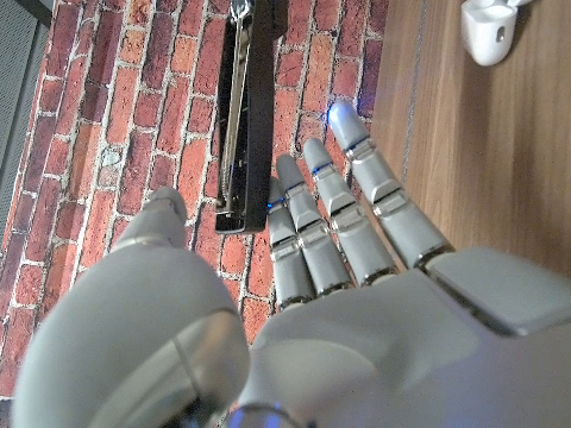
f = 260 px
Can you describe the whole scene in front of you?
My grey robotic hand is reaching out with its fingers extended, over a surface with a red brick pattern next to a brown wood-grain surface. A long, dark object that looks like a stapler is just beyond the hand, between the thumb and the fingers. A small white object that looks like an earbud case is partly visible at the top right.
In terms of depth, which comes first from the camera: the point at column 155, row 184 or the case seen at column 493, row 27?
The case seen at column 493, row 27.
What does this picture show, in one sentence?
It shows my grey robotic hand near a dark, stapler-like object on a brick-patterned surface, with a small white item on the wood-grain area at the top right.
